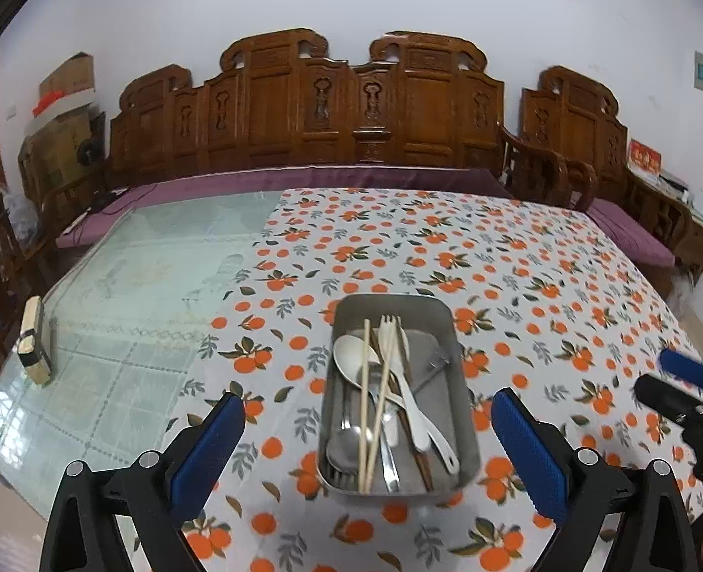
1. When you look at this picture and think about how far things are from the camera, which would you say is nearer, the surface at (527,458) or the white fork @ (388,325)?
The surface at (527,458).
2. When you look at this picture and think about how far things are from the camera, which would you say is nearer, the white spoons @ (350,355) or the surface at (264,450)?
The surface at (264,450).
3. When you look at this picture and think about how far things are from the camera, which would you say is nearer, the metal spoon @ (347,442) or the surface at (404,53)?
The metal spoon @ (347,442).
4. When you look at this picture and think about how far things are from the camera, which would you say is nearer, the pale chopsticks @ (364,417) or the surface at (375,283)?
The pale chopsticks @ (364,417).
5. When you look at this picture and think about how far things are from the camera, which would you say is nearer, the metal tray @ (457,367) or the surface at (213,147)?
The metal tray @ (457,367).
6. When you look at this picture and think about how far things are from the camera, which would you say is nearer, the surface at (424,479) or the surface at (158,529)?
The surface at (158,529).
